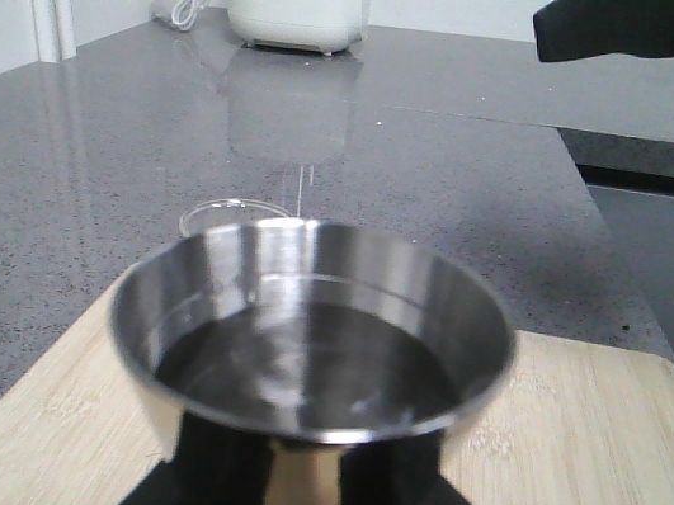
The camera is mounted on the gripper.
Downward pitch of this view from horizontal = 28 deg
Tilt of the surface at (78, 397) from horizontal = 1 deg
